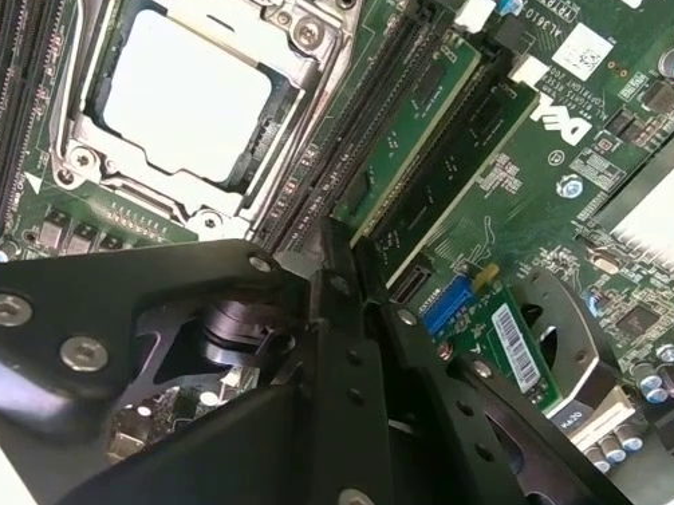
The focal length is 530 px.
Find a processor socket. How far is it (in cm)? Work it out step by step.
Location: (215, 66)
Edge pixels: (86, 55), (318, 121)
Apparent span = sqrt((318 - 86)^2 + (121 - 55)^2) = 241 px
Actual span: about 7.2 cm
Depth = focal length * actual span / apparent span = 530 * 7.2 / 241 = 15.8 cm
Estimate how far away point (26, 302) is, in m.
0.077
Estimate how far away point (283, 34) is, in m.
0.150
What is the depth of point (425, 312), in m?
0.204
